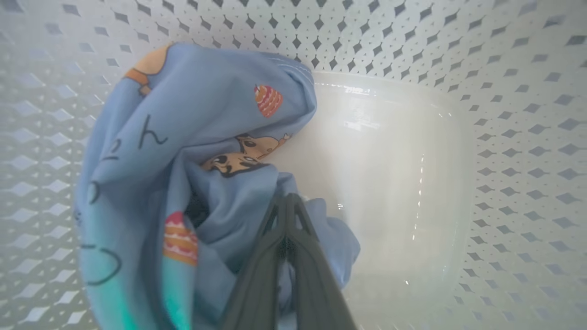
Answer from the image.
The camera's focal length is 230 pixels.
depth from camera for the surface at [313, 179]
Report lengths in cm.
Somewhere near 16.7 centimeters.
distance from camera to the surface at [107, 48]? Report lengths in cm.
Around 11.8 centimeters.
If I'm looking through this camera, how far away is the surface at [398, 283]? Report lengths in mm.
Somewhere near 156 millimeters.
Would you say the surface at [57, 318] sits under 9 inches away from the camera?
yep
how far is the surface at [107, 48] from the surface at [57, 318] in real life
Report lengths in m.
Just about 0.152 meters.
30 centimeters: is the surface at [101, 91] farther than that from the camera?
nope
